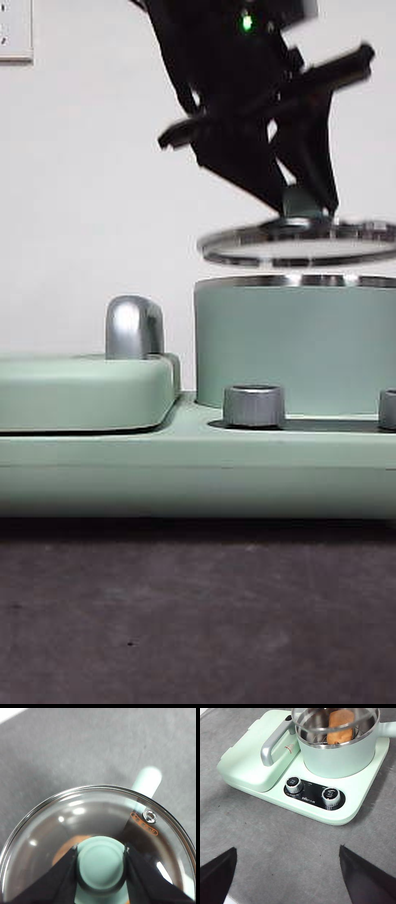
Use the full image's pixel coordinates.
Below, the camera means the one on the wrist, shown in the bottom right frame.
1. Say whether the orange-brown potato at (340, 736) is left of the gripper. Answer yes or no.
No.
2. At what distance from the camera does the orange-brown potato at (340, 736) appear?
About 0.356 m.
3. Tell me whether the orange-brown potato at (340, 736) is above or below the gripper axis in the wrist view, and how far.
Up by 0.068 m.
